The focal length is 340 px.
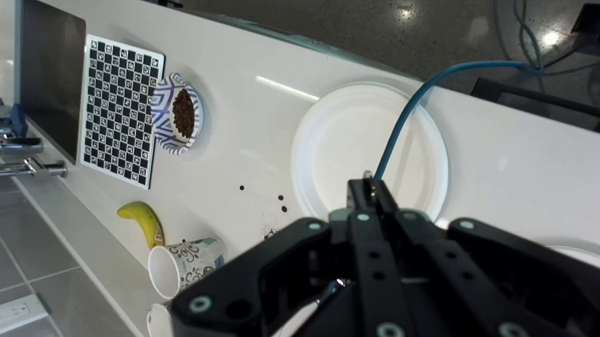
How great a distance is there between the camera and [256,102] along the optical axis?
573 mm

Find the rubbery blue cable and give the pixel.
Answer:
(399, 124)

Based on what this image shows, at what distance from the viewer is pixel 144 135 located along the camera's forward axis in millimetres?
757

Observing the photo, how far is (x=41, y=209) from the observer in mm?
941

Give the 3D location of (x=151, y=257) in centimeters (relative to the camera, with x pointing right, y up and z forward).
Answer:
(-26.1, -15.0, 59.1)

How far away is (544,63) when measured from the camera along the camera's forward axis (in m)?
1.047

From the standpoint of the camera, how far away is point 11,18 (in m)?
1.291

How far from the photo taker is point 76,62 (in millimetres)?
982

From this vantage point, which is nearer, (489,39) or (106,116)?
(106,116)

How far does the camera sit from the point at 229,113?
613 mm

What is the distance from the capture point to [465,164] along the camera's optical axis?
0.386 m

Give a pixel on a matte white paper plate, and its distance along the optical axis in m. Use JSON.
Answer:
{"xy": [347, 135], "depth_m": 0.473}

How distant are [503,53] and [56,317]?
1.378 meters

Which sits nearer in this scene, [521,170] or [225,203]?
[521,170]

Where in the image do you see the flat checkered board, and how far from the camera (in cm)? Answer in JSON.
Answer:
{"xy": [117, 112], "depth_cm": 77.0}

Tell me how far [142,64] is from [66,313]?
0.522 meters

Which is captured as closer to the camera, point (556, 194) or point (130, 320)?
point (556, 194)

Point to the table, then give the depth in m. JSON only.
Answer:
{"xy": [234, 122], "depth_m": 0.606}

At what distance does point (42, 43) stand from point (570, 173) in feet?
4.690

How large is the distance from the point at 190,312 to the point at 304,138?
1.398 ft

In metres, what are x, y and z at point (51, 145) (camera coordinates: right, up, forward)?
(-0.841, 0.083, 1.150)
